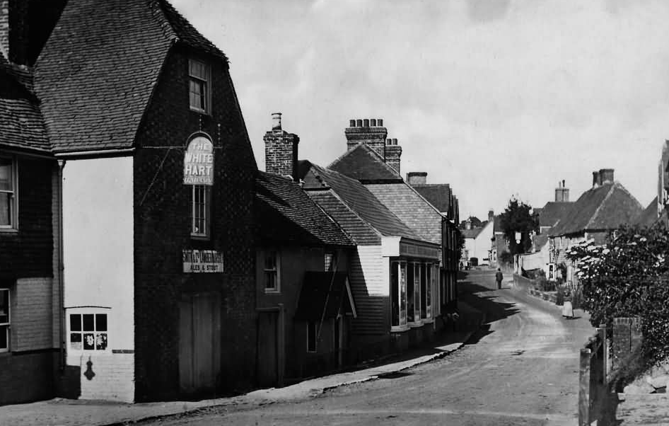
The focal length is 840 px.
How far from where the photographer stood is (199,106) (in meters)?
21.8

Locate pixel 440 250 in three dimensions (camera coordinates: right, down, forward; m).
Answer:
(5.52, 1.94, 44.04)

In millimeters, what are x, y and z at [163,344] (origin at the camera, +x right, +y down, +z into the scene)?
(-4002, 3062, 19664)

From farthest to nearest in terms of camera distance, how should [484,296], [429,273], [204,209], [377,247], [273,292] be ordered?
[484,296], [429,273], [377,247], [273,292], [204,209]

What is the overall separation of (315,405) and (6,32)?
11439mm

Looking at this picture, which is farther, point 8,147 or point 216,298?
point 216,298

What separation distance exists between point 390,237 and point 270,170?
6.53 meters

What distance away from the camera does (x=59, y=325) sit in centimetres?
1930

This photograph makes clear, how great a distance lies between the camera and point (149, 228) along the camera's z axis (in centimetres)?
1958

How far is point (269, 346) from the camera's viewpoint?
2578 centimetres

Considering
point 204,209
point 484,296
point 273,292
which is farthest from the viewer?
point 484,296

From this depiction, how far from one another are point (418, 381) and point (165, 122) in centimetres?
1022

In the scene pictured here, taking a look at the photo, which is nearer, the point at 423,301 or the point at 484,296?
the point at 423,301

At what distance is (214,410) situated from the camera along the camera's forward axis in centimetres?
1804

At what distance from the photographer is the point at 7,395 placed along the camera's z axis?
17901mm

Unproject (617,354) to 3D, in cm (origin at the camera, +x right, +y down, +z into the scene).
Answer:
(748, 376, 2236)

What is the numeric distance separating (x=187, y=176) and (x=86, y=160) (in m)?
2.32

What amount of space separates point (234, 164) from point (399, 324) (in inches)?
557

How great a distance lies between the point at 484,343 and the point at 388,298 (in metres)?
5.53

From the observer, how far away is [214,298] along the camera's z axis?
22248mm

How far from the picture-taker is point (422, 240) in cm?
3954

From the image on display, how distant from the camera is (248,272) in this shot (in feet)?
78.9
